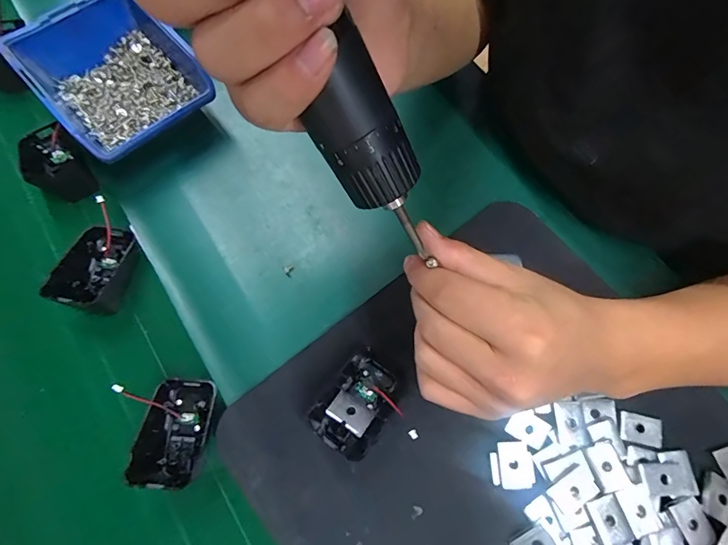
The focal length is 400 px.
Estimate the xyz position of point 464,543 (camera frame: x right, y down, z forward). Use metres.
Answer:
(0.065, 0.176, 0.263)

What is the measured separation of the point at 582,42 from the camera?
226mm

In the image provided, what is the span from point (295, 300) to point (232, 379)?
7.4 cm

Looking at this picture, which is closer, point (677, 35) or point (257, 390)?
point (677, 35)

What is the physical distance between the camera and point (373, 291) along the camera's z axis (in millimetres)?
319

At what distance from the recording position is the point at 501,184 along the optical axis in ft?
1.11

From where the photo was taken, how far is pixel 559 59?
242mm

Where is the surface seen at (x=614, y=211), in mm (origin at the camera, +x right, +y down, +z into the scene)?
(180, -44, 291)

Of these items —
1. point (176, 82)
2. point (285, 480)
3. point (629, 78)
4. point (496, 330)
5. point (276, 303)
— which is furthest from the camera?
point (176, 82)

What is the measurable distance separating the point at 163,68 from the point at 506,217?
1.086 ft

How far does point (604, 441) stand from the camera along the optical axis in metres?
0.28

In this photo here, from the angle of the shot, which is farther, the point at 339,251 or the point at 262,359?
the point at 339,251

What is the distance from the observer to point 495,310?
0.602 feet

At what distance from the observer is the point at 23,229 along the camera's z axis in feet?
6.42

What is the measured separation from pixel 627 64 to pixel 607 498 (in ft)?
0.85

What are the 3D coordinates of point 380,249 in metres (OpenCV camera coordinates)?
(0.013, -0.019, 0.333)

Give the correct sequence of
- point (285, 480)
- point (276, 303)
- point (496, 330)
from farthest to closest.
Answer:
point (276, 303)
point (285, 480)
point (496, 330)

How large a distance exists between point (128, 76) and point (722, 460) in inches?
21.82

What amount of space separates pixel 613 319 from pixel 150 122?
37.1cm

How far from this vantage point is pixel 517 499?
27.1 centimetres

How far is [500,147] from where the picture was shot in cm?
33.9

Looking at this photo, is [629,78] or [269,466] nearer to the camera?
[629,78]

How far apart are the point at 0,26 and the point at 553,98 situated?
0.51m
